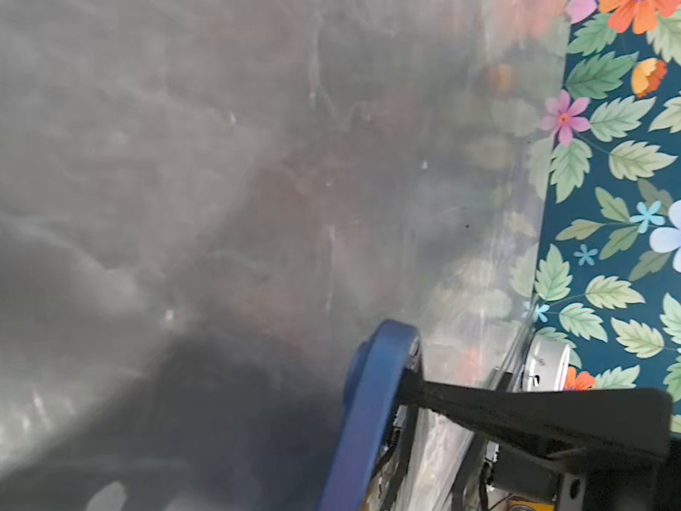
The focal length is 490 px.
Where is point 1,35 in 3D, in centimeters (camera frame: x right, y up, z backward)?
(-4.6, 2.7, -7.0)

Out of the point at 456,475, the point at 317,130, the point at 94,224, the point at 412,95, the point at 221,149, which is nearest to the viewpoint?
the point at 94,224

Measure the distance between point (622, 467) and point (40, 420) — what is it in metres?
0.16

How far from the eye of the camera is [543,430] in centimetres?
14.1

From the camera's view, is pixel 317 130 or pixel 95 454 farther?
pixel 317 130

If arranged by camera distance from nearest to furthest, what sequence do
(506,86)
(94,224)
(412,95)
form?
(94,224)
(412,95)
(506,86)

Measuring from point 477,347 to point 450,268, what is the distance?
0.422 ft

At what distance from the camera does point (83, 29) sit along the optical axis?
8.0 cm

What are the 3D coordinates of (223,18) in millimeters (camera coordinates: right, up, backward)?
(-24, 44, -105)

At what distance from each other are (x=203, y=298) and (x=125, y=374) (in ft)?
0.08

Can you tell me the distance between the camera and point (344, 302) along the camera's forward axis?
0.556 ft

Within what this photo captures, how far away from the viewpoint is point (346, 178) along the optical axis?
15.9cm

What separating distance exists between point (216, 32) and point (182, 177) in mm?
29

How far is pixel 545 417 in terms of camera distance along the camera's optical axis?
0.449 ft

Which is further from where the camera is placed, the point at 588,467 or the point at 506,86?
the point at 506,86

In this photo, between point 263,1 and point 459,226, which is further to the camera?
point 459,226

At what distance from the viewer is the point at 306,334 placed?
0.15 m

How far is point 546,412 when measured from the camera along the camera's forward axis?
0.14 m

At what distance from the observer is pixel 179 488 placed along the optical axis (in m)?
0.11

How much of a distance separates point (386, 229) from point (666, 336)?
25.39 inches

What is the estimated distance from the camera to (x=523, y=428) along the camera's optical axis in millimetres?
144

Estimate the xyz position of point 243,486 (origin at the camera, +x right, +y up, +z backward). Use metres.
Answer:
(-0.027, -0.060, -0.129)

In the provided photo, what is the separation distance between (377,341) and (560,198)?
0.64m
